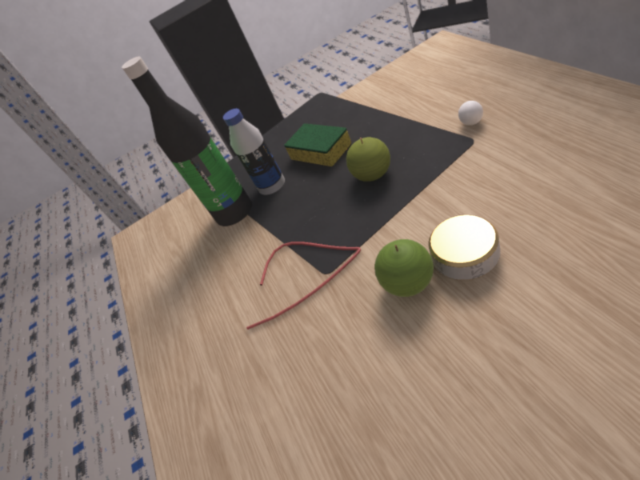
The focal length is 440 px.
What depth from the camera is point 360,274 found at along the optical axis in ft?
2.04

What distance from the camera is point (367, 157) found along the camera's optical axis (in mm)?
695

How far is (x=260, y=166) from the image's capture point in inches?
30.60

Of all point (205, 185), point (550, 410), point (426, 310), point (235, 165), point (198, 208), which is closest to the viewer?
point (550, 410)

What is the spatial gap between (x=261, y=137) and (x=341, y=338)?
0.39 meters

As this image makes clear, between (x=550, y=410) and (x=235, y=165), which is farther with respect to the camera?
(x=235, y=165)

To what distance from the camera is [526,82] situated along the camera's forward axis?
775 millimetres

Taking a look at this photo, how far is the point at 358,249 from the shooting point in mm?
645

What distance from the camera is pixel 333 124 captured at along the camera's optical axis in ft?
2.97

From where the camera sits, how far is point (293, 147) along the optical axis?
0.83 metres

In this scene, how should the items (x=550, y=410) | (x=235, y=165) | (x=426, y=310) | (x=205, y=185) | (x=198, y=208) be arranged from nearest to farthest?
(x=550, y=410) → (x=426, y=310) → (x=205, y=185) → (x=198, y=208) → (x=235, y=165)

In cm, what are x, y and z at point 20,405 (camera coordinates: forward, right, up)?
(198.0, -133.6, -73.7)

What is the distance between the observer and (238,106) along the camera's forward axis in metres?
2.09

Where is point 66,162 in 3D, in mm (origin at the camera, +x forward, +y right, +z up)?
(2172, -1239, 378)

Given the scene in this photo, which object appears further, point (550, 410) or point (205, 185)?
point (205, 185)

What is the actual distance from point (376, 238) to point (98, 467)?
155.8 cm

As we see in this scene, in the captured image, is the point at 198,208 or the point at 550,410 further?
the point at 198,208

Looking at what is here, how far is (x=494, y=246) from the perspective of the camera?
53.2cm

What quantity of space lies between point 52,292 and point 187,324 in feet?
7.34

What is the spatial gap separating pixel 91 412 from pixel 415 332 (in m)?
1.75

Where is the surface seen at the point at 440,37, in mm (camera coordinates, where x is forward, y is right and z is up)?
(993, 269, 454)

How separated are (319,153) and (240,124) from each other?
0.493 feet

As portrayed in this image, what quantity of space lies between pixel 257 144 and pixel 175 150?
0.14 m
